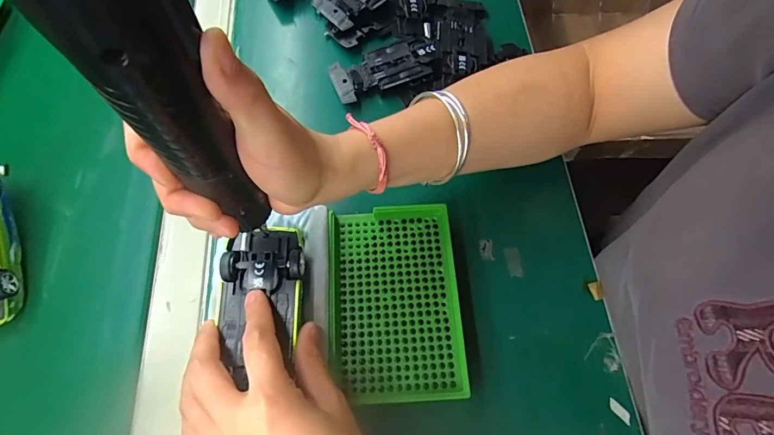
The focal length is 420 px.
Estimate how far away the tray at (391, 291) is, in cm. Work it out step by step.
Edges: (396, 205), (396, 403)
True span ≈ 14.2 cm
Span in pixels = 403 - 205 = 198 px
Distance = focal length × true span / span in pixels = 420 × 14.2 / 198 = 30.1 cm
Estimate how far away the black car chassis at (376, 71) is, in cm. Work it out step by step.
Edges: (333, 87), (436, 50)
True span ≈ 10.3 cm
Span in pixels = √((436 - 333)² + (87 - 50)²) = 109 px
Distance = focal length × true span / span in pixels = 420 × 10.3 / 109 = 39.7 cm
